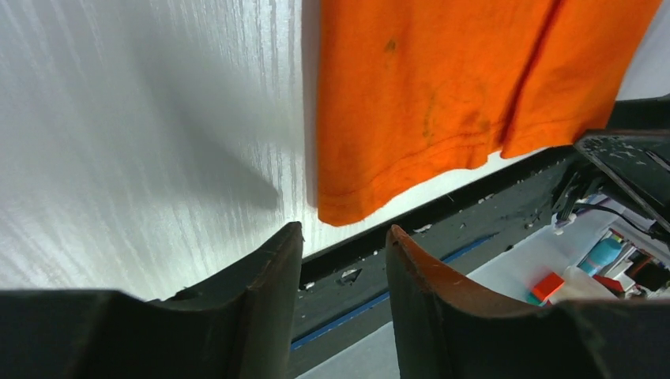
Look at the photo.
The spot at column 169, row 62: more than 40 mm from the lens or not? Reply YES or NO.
YES.
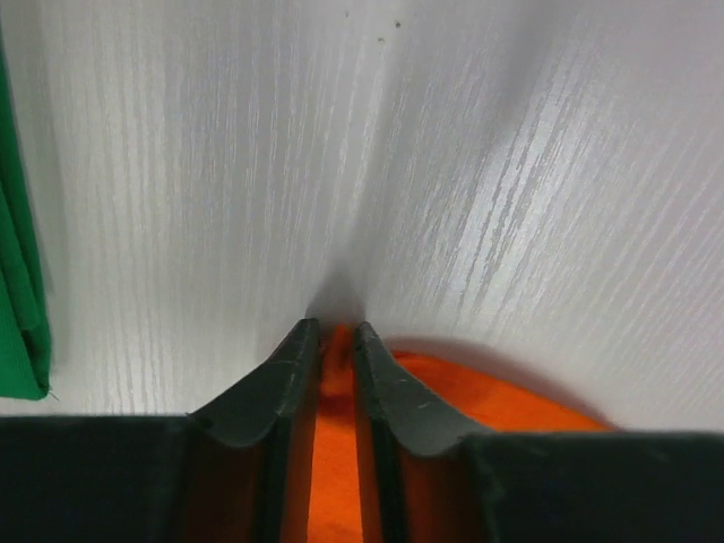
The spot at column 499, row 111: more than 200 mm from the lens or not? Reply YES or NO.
NO.
